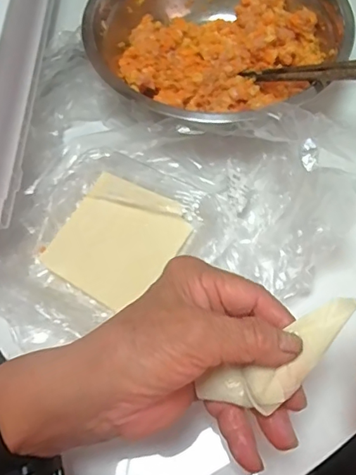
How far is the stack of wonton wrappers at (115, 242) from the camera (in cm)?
38.5
